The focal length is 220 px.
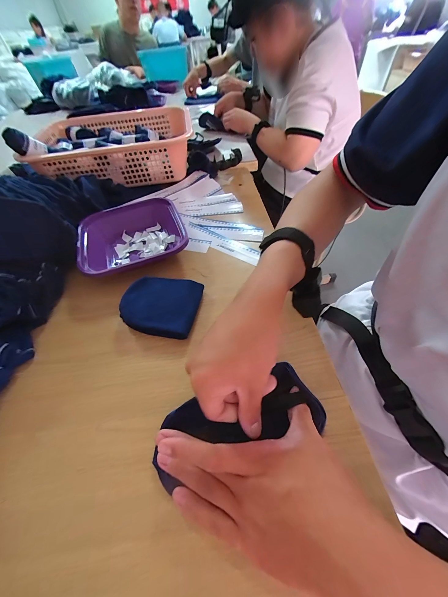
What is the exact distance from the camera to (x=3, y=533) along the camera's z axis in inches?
7.66

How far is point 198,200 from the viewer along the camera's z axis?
1.756 ft

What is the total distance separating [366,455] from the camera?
21.8cm

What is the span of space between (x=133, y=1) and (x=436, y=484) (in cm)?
213.9

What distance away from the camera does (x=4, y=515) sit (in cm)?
20.2

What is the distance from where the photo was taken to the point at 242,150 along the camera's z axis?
2.182 feet

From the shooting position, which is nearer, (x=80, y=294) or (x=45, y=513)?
(x=45, y=513)

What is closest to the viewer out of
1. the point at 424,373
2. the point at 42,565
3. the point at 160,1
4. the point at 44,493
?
the point at 42,565

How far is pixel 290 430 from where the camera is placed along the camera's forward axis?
0.21 m

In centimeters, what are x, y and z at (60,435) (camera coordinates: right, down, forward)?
(-17.7, 14.8, 24.3)

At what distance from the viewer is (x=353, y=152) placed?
0.857 ft

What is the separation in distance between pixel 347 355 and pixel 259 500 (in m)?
0.27

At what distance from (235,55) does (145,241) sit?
128.6cm

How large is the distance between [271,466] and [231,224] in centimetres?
41.2

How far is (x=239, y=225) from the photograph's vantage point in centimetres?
46.7

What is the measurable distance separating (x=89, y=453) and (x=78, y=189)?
0.46m

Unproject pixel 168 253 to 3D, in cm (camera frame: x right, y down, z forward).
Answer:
(-9.2, -7.4, 37.0)

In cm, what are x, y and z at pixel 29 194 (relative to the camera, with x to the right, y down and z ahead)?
(-36.6, -19.7, 42.3)

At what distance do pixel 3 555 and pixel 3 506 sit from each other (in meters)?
0.04

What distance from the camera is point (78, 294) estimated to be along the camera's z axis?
1.221 ft

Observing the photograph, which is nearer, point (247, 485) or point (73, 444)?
point (247, 485)

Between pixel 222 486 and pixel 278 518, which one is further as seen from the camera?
pixel 222 486

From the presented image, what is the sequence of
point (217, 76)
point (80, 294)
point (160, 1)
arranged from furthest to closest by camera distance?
point (160, 1), point (217, 76), point (80, 294)
